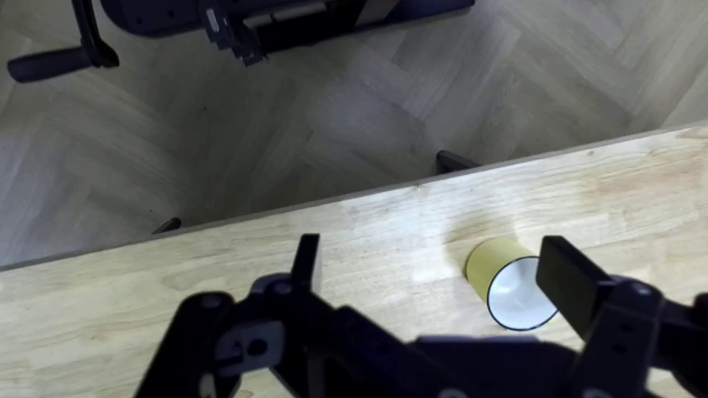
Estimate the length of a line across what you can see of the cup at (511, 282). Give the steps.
Actual span ≈ 12.1 cm
Edge pixels: (483, 241), (541, 325)
Span in pixels = √((541 - 483)² + (325 - 241)²) = 102 px
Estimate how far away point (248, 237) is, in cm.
51.5
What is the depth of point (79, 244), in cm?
121.9
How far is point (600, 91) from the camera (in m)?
1.269
